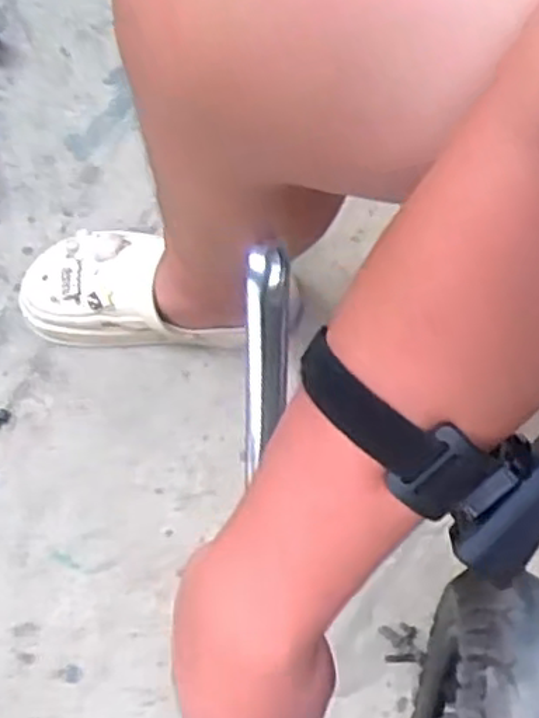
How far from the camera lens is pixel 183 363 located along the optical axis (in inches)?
32.46

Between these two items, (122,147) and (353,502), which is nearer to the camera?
(353,502)

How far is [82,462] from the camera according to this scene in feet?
2.674

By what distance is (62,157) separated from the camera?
0.912 meters

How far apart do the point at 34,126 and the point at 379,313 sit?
2.422 feet

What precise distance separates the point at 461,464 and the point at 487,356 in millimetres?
42

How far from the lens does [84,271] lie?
2.603ft

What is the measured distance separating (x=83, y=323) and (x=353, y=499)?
0.537 metres

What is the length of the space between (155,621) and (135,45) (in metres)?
0.544

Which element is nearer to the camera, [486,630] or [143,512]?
[486,630]

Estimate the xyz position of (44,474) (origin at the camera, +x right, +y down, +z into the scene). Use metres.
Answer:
(-0.213, 0.108, 0.816)

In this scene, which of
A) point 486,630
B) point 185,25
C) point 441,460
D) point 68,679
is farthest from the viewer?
point 68,679

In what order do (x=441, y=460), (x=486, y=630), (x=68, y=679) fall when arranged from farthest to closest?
1. (x=68, y=679)
2. (x=486, y=630)
3. (x=441, y=460)

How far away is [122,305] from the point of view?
2.535ft

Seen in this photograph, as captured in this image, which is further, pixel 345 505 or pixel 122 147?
pixel 122 147

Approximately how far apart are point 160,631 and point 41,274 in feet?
1.157

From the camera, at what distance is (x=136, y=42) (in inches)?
14.63

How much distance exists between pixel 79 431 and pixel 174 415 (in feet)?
0.310

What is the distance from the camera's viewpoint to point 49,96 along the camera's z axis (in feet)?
3.053

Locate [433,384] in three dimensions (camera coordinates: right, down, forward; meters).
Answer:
(0.059, 0.009, 0.294)

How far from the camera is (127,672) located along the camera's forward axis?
2.490 ft

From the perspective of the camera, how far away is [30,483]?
0.814 meters

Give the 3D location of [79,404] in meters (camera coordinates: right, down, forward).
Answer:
(-0.185, 0.043, 0.832)
